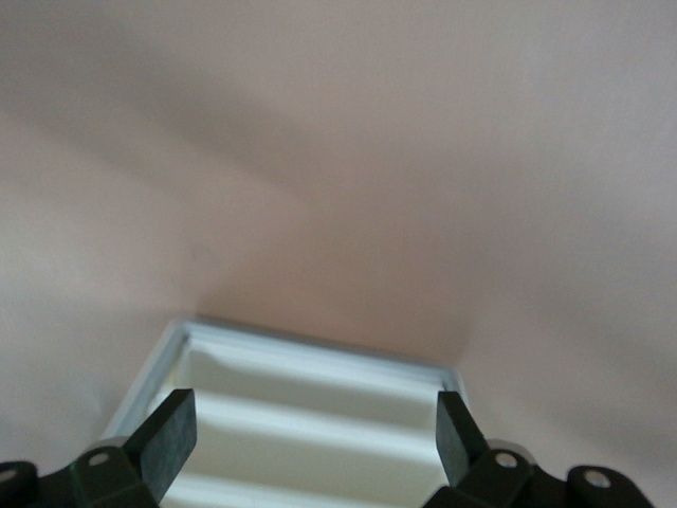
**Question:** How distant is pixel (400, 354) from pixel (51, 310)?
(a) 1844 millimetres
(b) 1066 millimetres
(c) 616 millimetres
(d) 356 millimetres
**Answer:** (d) 356 millimetres

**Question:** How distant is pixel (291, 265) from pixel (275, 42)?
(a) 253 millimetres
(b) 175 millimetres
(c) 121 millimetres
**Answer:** (b) 175 millimetres

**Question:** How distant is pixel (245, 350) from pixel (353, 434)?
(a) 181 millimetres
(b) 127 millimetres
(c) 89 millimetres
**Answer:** (b) 127 millimetres

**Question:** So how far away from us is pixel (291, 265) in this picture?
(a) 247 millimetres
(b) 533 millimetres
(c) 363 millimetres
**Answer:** (c) 363 millimetres

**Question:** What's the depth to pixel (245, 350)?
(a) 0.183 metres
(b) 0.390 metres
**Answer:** (b) 0.390 metres

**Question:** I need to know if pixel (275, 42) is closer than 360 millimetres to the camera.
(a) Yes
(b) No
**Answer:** (a) Yes

